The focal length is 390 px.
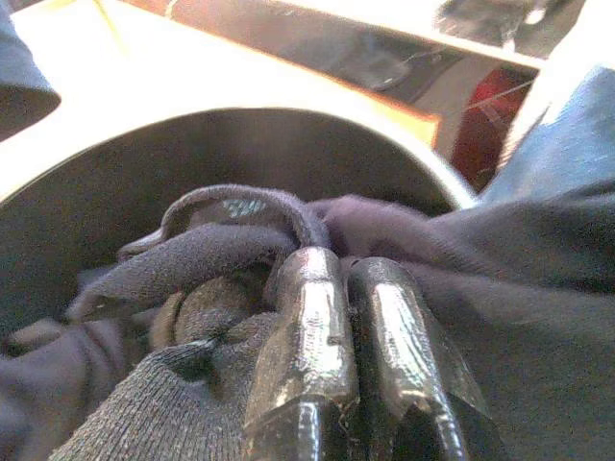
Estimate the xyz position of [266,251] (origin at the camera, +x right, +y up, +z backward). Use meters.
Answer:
(-0.012, -0.006, -0.115)

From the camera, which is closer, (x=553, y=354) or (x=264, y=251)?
(x=553, y=354)

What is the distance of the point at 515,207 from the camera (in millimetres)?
94

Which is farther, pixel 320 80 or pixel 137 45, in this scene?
pixel 137 45

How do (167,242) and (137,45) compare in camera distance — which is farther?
(137,45)

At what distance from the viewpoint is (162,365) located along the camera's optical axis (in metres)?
0.10

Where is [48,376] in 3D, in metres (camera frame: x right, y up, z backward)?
(-0.109, -0.062, -0.164)

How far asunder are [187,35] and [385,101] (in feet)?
1.61

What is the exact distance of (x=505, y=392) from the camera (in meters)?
0.08

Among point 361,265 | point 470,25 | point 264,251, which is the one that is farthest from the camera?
point 470,25

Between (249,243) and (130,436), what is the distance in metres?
0.06

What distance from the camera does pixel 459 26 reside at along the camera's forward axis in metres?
0.43

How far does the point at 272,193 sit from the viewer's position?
12.5 centimetres

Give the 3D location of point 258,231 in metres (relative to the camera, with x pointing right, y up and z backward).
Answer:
(-0.015, 0.000, -0.116)

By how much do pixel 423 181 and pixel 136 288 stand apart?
0.502 ft

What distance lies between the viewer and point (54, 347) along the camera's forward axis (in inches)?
7.01

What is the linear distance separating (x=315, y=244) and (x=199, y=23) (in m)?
0.78

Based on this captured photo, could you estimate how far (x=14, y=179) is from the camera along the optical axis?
0.22 m

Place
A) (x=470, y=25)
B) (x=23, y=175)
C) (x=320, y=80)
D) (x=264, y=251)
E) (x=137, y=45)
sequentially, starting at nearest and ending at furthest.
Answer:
(x=264, y=251), (x=23, y=175), (x=470, y=25), (x=320, y=80), (x=137, y=45)

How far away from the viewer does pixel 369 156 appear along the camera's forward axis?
241 millimetres

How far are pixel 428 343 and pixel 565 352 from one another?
34mm

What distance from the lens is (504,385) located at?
0.08 m
